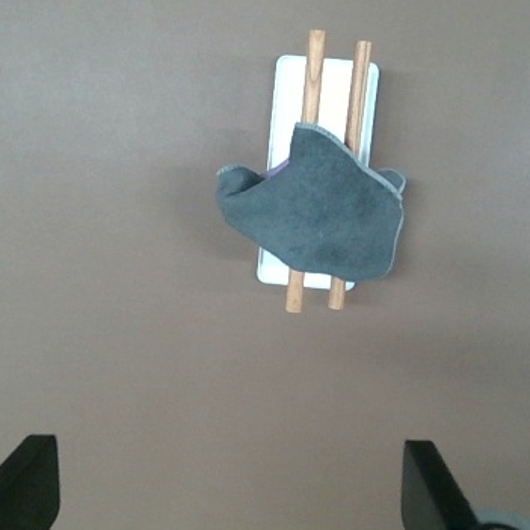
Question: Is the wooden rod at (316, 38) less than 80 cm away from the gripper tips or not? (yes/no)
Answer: Yes.

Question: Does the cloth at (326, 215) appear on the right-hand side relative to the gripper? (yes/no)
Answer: Yes.

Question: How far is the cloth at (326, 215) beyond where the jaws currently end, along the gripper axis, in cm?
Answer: 34.1 cm.

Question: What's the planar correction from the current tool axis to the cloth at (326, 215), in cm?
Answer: Right: 5.9 cm, then up: 6.4 cm.

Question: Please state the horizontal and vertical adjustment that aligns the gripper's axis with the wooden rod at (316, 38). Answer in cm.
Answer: Right: 4.9 cm, then up: 21.1 cm.

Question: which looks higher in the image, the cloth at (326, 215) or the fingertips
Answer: The cloth at (326, 215).

